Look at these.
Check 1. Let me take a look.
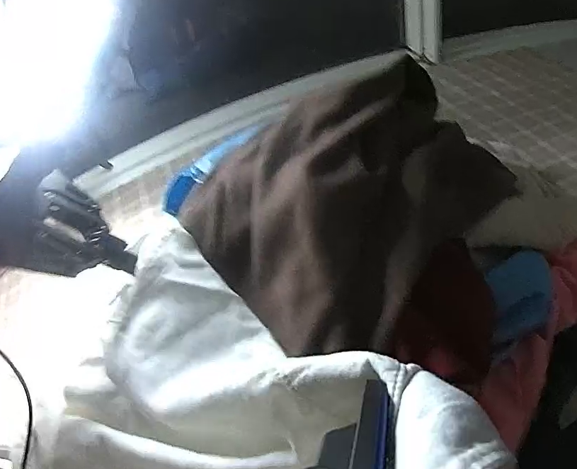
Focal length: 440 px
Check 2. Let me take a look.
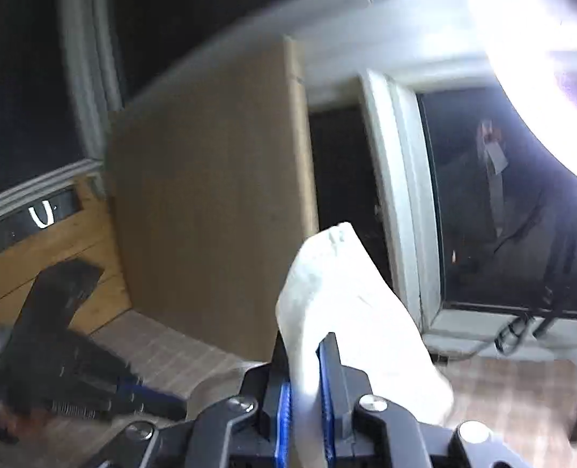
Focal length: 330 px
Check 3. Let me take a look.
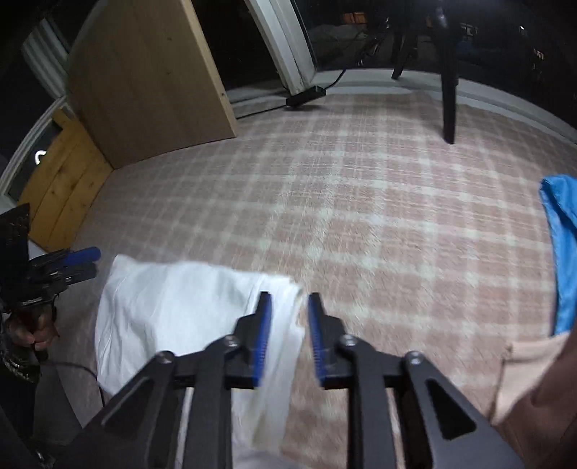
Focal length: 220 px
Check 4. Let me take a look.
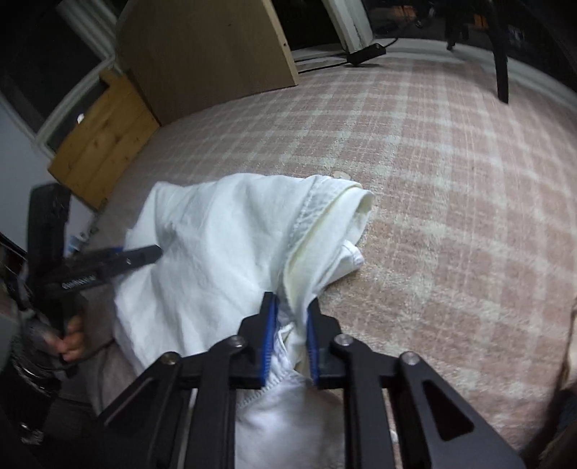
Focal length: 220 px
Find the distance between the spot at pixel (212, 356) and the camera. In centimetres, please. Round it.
7 cm
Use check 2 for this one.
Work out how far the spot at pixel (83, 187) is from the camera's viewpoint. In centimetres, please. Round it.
74 cm
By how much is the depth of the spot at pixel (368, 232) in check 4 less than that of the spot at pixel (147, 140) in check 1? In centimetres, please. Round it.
53 cm
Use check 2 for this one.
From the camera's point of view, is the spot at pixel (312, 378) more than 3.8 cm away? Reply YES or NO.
YES
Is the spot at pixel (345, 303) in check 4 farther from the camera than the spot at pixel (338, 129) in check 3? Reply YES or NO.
NO
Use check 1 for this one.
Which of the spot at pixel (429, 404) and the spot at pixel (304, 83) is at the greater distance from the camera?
the spot at pixel (304, 83)
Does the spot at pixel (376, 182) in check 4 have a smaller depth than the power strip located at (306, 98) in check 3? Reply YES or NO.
YES
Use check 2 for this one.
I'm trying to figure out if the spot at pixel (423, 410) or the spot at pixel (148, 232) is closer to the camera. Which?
the spot at pixel (423, 410)
